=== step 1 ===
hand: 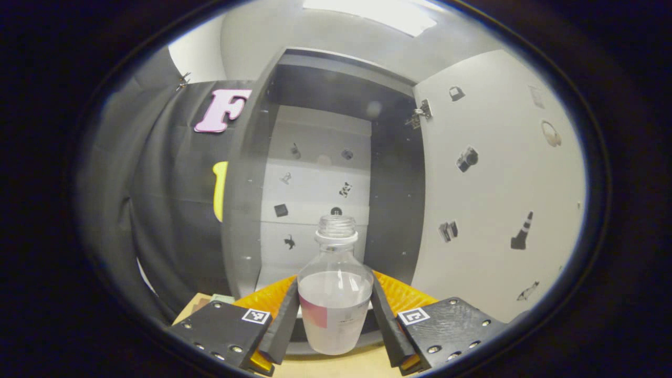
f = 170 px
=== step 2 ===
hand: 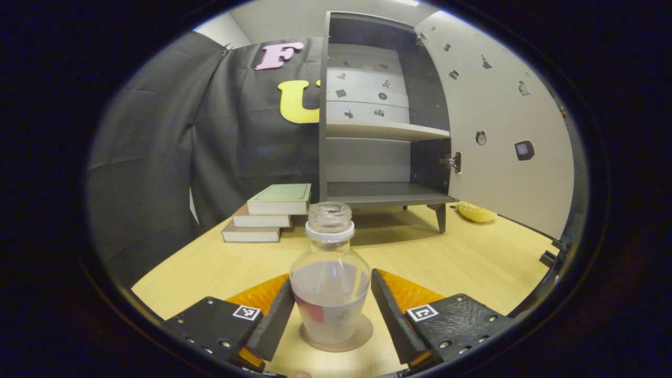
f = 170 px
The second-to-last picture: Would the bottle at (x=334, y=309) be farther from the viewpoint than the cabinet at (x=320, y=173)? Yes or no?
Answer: No.
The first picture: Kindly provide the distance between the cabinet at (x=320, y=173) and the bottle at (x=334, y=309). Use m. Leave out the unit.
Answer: 0.499
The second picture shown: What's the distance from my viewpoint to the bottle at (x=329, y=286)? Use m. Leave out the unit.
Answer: 0.098
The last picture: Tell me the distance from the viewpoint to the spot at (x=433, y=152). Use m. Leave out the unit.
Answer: 0.499
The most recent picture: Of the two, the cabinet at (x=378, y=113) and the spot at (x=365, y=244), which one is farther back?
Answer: cabinet at (x=378, y=113)
